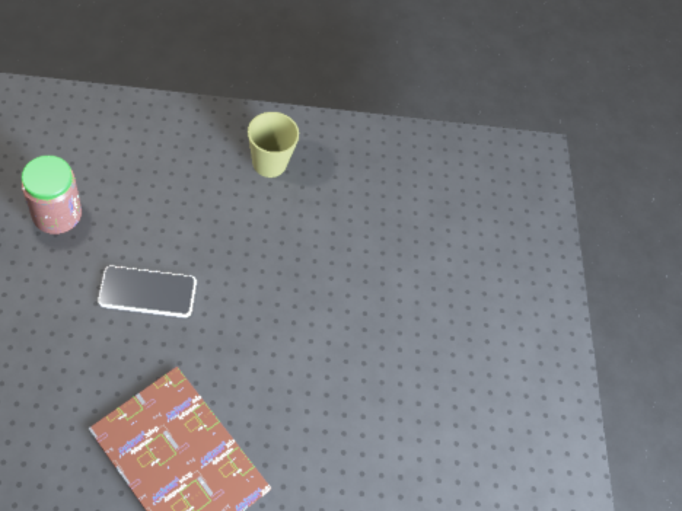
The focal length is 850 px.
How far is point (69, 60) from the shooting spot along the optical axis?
234.9cm

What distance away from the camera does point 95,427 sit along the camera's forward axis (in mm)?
1279

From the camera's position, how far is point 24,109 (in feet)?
5.042

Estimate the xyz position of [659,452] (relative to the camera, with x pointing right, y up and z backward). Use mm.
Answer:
(742, -459, -2075)

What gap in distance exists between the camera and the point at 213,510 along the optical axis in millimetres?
1252

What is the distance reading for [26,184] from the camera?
4.354ft

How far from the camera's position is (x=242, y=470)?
4.215 ft

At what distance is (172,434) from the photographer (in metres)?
1.293

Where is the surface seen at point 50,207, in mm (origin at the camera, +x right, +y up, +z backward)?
(-469, 77, -1349)

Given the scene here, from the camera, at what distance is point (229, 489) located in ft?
4.163

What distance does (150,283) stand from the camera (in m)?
1.407

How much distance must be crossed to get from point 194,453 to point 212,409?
7.6 centimetres

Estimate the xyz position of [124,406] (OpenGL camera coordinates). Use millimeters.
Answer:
(-332, -232, -1301)
